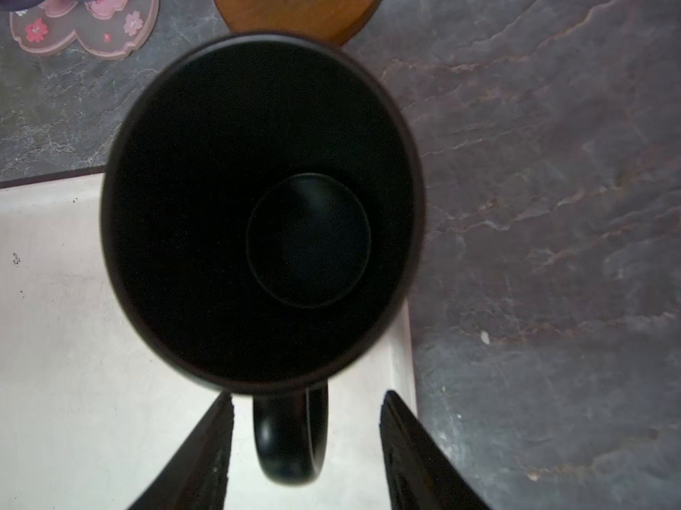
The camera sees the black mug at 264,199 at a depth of 16.0 cm.
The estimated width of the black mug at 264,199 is 7.9 cm.
